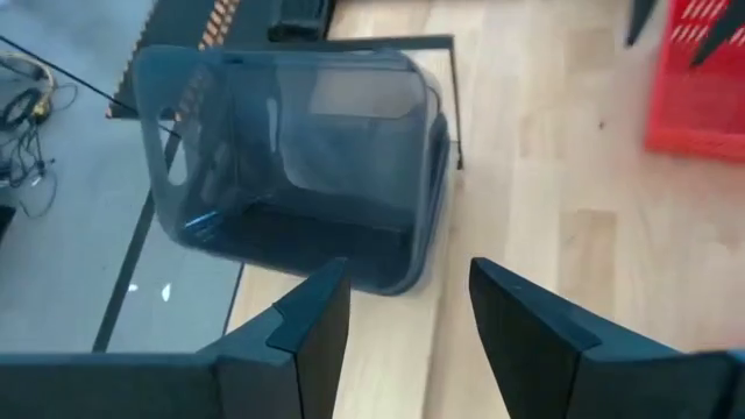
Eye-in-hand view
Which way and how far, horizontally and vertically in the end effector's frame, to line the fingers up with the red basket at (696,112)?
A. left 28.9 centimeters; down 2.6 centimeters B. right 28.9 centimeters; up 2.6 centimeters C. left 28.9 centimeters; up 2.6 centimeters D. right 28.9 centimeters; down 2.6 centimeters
B. right 28.9 centimeters; up 2.6 centimeters
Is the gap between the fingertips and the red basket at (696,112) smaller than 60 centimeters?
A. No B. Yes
B. Yes
